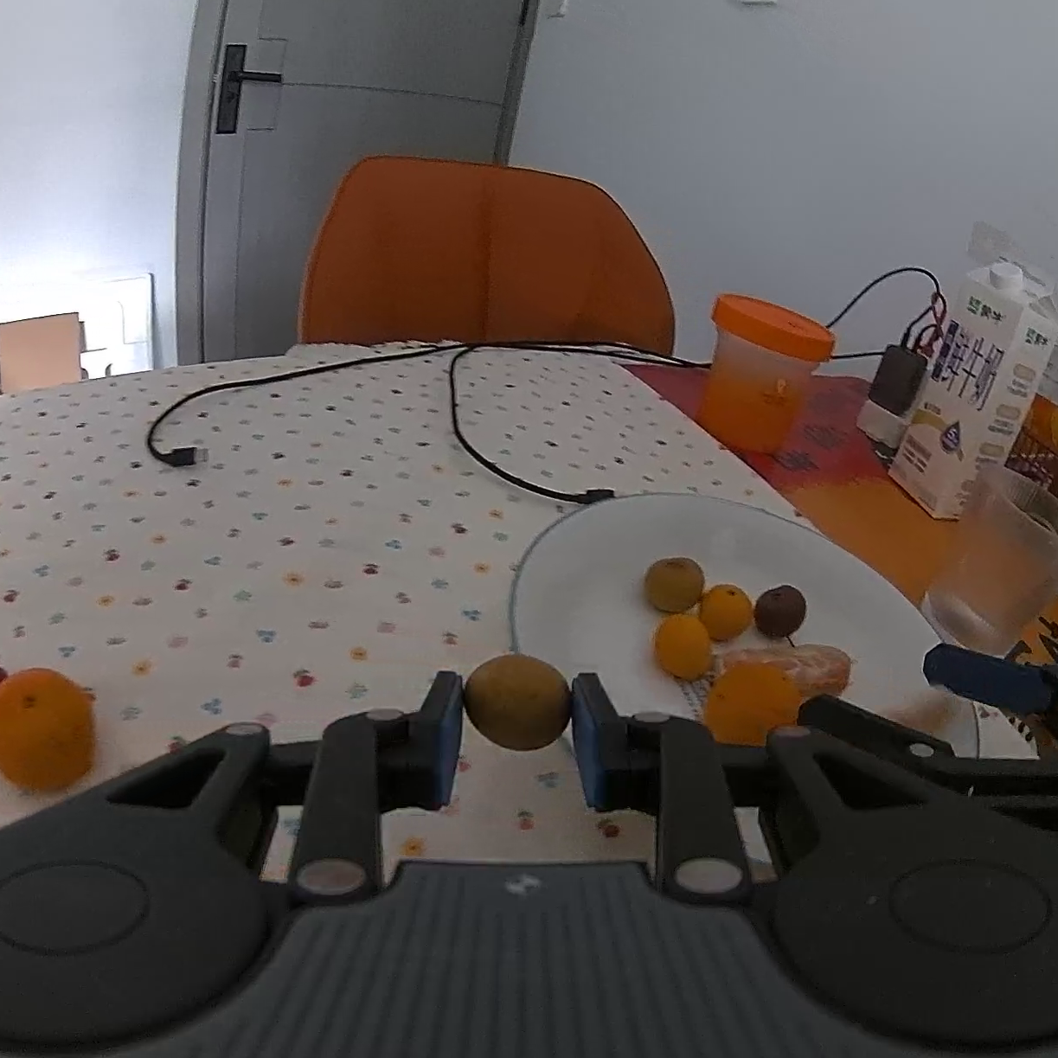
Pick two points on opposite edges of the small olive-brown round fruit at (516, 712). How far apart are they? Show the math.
Real span ≈ 2.2 cm
Opposite edges: (516, 654), (516, 751)
Span in the image = 751 − 654 = 97 px
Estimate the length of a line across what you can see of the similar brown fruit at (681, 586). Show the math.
Real span ≈ 2.8 cm
Opposite edges: (644, 586), (705, 586)
Span in the image = 705 − 644 = 61 px
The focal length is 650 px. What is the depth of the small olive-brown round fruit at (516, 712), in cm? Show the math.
Depth = focal length × real span ÷ span in the image = 650 × 2.2 ÷ 97 = 14.7 cm
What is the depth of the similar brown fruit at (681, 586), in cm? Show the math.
Depth = focal length × real span ÷ span in the image = 650 × 2.8 ÷ 61 = 29.8 cm
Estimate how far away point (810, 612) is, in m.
0.301
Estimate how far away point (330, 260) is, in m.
0.612
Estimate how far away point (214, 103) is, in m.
1.161
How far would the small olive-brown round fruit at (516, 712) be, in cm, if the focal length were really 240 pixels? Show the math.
Depth = focal length × real span ÷ span in the image = 240 × 2.2 ÷ 97 = 5.4 cm
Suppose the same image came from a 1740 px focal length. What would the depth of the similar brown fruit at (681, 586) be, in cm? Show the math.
Depth = focal length × real span ÷ span in the image = 1740 × 2.8 ÷ 61 = 79.9 cm
